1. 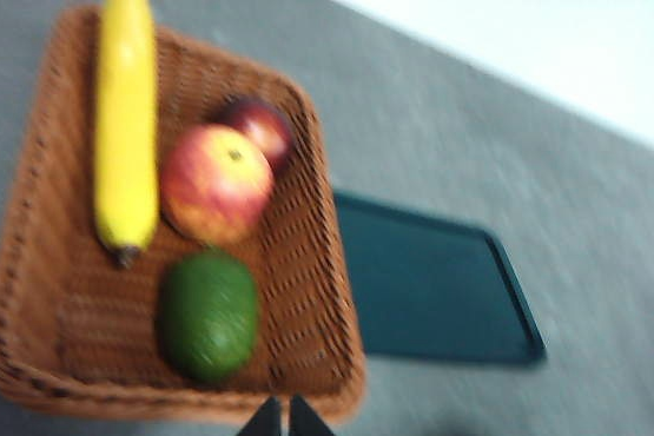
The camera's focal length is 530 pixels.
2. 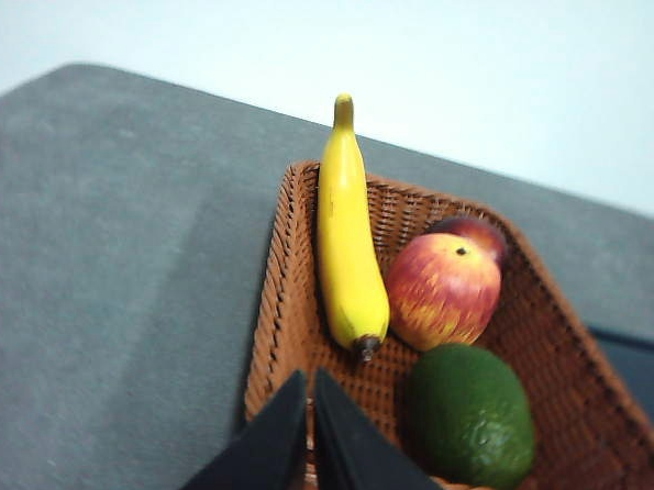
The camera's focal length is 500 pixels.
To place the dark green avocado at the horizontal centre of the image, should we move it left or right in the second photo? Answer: left
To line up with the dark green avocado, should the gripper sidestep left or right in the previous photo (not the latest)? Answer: left
